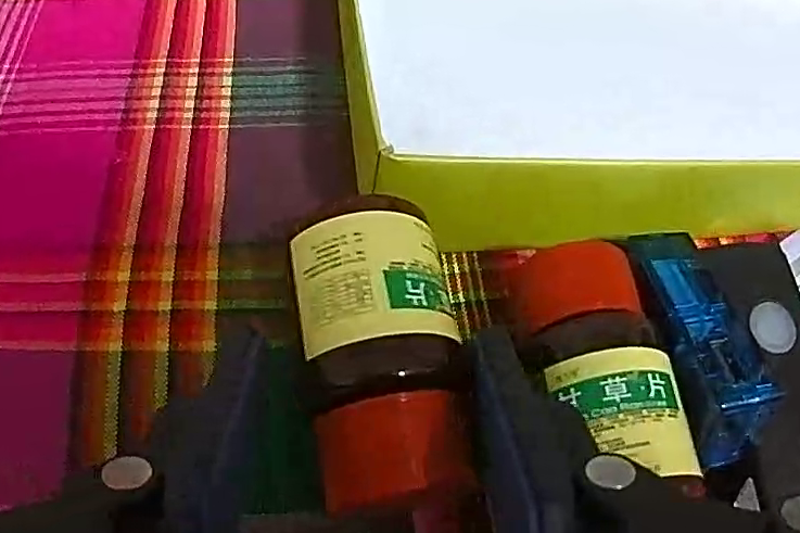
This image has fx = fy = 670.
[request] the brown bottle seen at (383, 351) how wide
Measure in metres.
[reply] 0.027 metres
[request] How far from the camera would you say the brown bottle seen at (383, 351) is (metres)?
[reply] 0.106 metres
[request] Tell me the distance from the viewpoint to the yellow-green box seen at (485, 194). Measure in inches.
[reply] 5.7 inches
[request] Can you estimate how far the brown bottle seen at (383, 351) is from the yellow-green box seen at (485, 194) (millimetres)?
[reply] 51 millimetres
